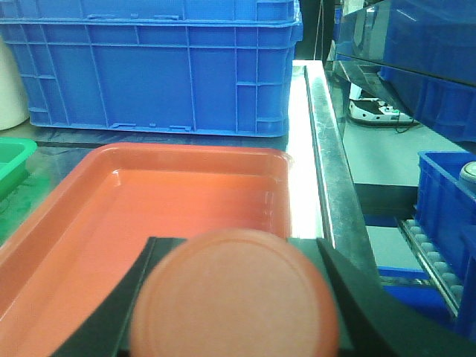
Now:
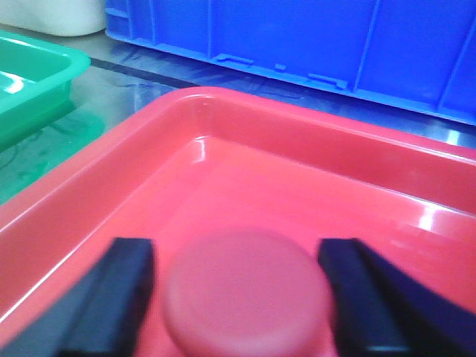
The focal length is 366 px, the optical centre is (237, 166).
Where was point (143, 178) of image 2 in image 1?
[90, 195]
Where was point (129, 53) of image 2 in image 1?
[51, 133]
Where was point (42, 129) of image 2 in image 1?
[17, 187]
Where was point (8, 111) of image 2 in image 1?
[3, 179]
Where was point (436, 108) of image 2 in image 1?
[235, 132]
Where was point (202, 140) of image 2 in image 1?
[117, 172]
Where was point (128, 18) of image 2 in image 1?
[47, 112]
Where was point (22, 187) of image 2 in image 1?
[23, 215]
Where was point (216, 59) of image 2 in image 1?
[112, 127]
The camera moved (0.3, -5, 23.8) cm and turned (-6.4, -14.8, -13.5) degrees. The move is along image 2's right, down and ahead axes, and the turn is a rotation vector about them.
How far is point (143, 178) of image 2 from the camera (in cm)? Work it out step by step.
In image 1: (90, 195)
Lens distortion: small
Corrected for the turn = (90, 195) rotated by (6.4, 14.8, 13.5) degrees = (193, 131)
Shift in x = 193 - 143 = 50 px
Pixels from centre = 193 - 237 = -44 px
Depth = (focal length × move right - pixels from centre × move ahead) / shift = (366 × 0.3 - (-44) × 23.8) / 50 = (109.8 - (-1047.2)) / 50 = 1157 / 50 = 23.1 cm
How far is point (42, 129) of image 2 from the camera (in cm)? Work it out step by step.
In image 1: (17, 187)
Lens distortion: small
Corrected for the turn = (17, 187) rotated by (6.4, 14.8, 13.5) degrees = (135, 110)
Shift in x = 135 - 42 = 93 px
Pixels from centre = 135 - 237 = -102 px
Depth = (focal length × move right - pixels from centre × move ahead) / shift = (366 × 0.3 - (-102) × 23.8) / 93 = (109.8 - (-2427.6)) / 93 = 2537.4 / 93 = 27.3 cm
